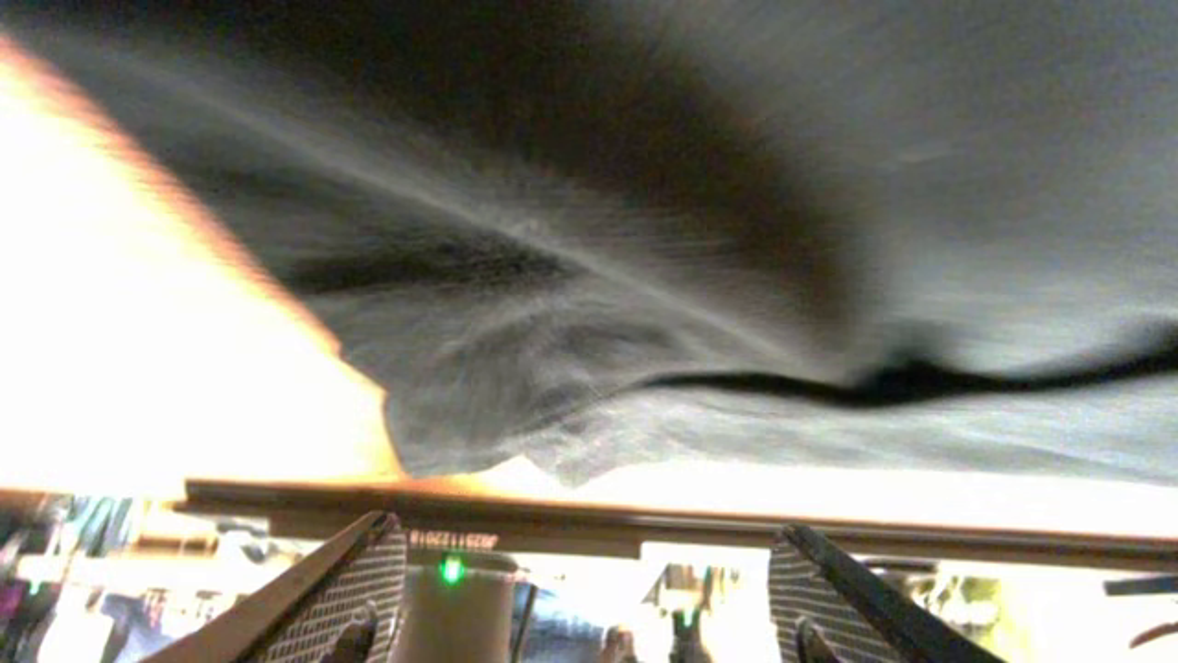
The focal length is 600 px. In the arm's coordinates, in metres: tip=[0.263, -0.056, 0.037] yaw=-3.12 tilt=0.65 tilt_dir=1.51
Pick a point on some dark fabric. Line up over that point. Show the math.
Dark fabric: at (750, 231)
Spot straight below the gripper: (604, 286)
Error right in the picture ≈ 0.023 m
Error up in the picture ≈ 0.019 m
Picture right, in the arm's axes = (cos(yaw), sin(yaw)) = (cos(-3.12), sin(-3.12)) = (-1.000, -0.022)
Picture up, in the arm's axes = (-sin(yaw), cos(yaw)) = (0.022, -1.000)
Move = error right × picture right + error up × picture up = 0.023 × (-1.000, -0.022) + 0.019 × (0.022, -1.000) = (-0.023, -0.020) m
New position = tip + move = (0.263, -0.056) + (-0.023, -0.020) = (0.240, -0.076) m
Length of the move = √((-0.023)² + (-0.020)²) = 0.030 m
Already lined up (within 0.02 m)? 0.030 ≥ 0.02, so no
